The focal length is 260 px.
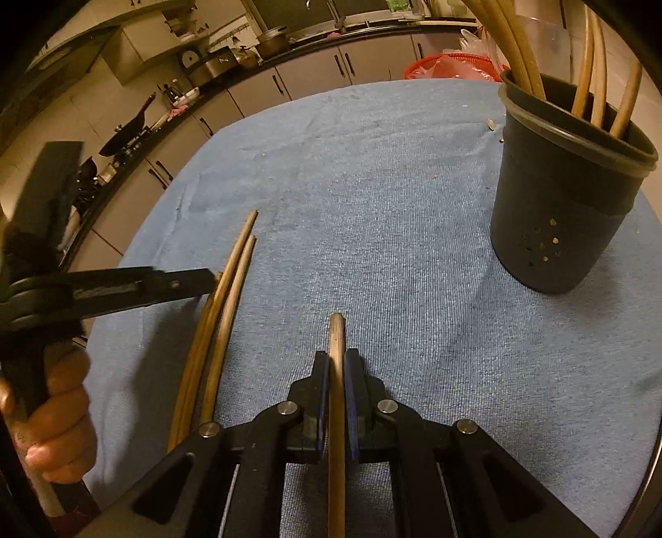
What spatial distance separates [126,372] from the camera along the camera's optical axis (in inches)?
7.01

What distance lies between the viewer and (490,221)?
0.139 m

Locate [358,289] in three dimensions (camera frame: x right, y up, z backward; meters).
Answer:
(0.014, 0.001, -0.146)

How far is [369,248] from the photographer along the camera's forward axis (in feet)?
0.520

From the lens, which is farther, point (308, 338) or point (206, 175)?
point (206, 175)

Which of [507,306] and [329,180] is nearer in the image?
[507,306]

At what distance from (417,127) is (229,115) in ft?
4.868

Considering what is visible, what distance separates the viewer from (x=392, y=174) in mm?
188

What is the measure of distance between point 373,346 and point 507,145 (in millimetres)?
119

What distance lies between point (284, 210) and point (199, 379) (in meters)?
0.148

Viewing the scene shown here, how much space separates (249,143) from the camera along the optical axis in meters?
0.325

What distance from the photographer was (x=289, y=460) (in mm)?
66

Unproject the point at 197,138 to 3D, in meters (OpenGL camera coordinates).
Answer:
(-0.707, 0.794, -0.993)

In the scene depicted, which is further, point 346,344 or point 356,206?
point 356,206

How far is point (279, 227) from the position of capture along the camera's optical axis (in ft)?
0.639

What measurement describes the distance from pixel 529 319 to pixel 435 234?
7.7 cm

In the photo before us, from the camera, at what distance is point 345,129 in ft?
0.830
